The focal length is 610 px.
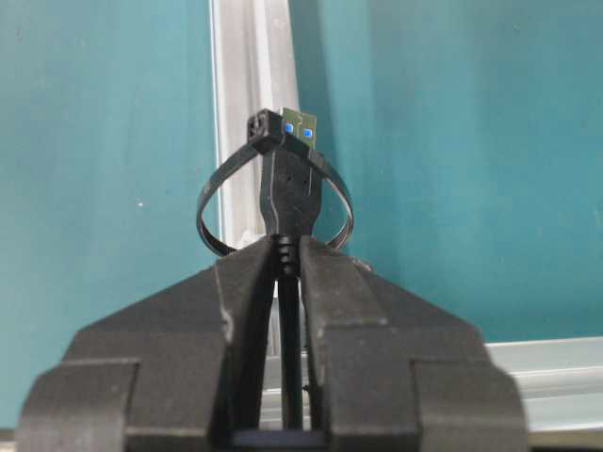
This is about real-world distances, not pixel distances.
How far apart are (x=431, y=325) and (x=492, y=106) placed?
219 millimetres

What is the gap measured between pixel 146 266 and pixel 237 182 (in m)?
0.045

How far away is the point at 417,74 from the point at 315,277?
190 millimetres

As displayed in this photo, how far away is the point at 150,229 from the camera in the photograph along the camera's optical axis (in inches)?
8.72

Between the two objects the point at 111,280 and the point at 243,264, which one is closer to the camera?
the point at 243,264

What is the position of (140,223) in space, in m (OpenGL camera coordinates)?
(-0.057, 0.004, -0.222)

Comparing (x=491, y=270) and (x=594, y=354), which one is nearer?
(x=594, y=354)

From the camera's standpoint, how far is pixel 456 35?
290 mm

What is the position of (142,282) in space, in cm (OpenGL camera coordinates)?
(-5.4, -1.7, -21.3)

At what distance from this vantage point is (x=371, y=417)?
0.214 feet

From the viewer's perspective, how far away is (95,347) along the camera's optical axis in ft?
0.245

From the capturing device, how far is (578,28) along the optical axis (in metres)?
0.307

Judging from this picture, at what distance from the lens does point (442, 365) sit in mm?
72

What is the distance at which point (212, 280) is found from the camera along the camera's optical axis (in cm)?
10.8

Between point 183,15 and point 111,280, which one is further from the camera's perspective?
point 183,15

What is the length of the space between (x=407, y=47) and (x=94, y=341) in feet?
0.788

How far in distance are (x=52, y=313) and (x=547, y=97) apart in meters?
0.232

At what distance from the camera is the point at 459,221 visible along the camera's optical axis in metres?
0.248

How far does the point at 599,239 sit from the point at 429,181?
7.7cm

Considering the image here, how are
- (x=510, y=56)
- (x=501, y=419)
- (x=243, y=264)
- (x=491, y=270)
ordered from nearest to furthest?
(x=501, y=419)
(x=243, y=264)
(x=491, y=270)
(x=510, y=56)

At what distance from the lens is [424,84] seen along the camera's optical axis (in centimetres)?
27.4

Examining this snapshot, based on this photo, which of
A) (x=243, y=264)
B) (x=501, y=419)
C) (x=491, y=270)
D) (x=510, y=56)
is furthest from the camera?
(x=510, y=56)

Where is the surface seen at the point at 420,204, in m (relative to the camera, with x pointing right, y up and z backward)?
(0.050, 0.012, -0.248)
